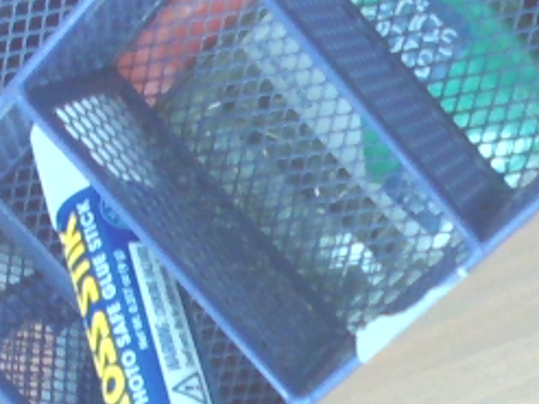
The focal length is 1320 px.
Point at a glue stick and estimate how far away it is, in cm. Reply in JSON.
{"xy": [127, 367], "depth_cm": 22.6}
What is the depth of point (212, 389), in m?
0.229
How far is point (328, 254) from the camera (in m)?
0.264
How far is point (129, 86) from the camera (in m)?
0.259
